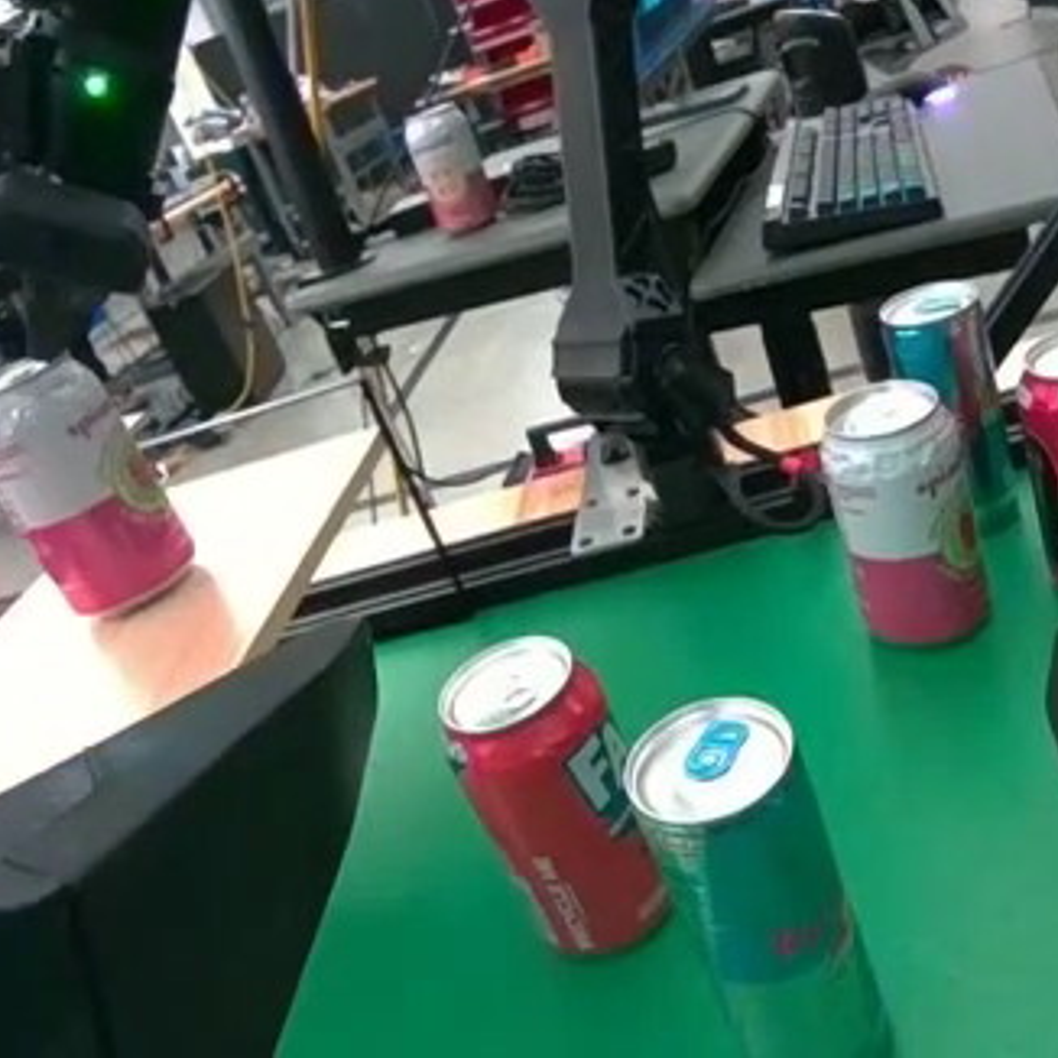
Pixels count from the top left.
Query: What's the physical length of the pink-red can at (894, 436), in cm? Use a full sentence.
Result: The object referred to as the pink-red can at (894, 436) is roughly 13.2 cm long.
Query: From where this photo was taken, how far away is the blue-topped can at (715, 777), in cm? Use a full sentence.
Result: The distance from the camera to the blue-topped can at (715, 777) is 30.6 cm.
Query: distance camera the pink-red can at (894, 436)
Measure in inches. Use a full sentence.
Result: The pink-red can at (894, 436) is at a depth of 19.0 in.
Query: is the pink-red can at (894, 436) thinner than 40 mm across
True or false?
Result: false
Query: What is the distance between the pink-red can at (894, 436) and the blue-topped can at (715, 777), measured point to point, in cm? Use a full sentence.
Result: The Euclidean distance from the pink-red can at (894, 436) to the blue-topped can at (715, 777) measures 22.8 cm.
